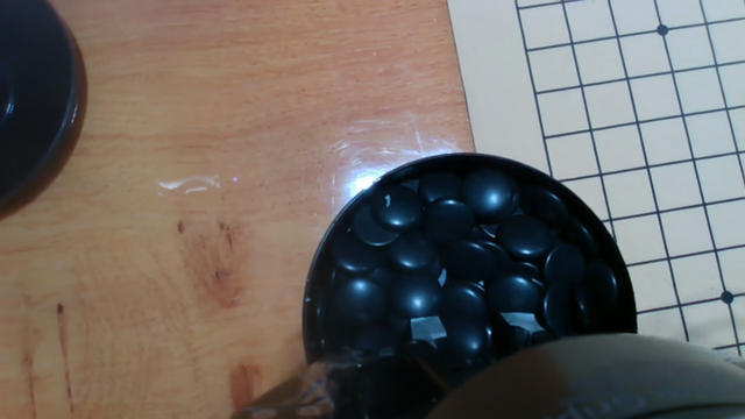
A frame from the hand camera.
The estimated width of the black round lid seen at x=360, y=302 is 2 cm.
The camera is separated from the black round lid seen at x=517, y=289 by 22 cm.
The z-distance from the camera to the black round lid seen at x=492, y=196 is 22 cm.
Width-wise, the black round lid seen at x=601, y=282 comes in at 1 cm.
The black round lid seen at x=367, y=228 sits 22 cm from the camera.
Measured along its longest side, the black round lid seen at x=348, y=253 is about 2 cm.
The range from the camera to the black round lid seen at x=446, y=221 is 22 cm.
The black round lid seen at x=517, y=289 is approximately 2 cm in width.
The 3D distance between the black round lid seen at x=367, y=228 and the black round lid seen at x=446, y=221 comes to 3 cm.
